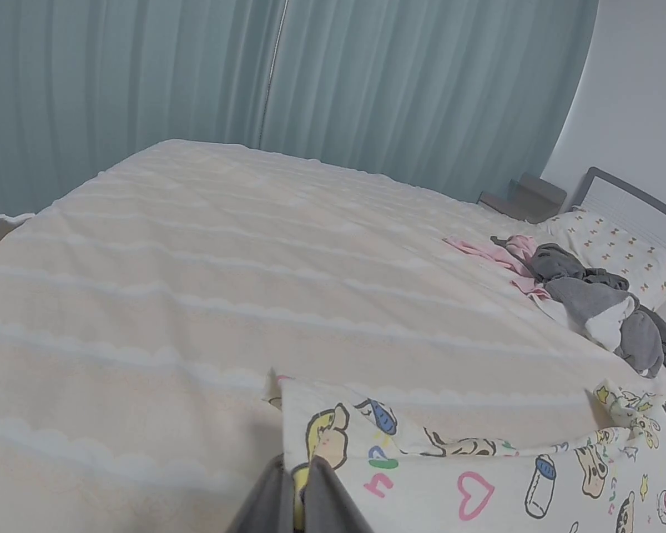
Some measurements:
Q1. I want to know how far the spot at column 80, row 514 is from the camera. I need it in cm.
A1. 7.4

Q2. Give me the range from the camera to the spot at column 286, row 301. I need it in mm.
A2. 272

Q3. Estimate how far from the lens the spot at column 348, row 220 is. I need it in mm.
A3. 485

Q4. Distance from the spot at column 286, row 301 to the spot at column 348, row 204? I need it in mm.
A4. 382

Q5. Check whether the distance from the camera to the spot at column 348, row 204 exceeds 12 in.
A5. Yes.

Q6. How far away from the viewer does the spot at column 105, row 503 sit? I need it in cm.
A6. 8.4

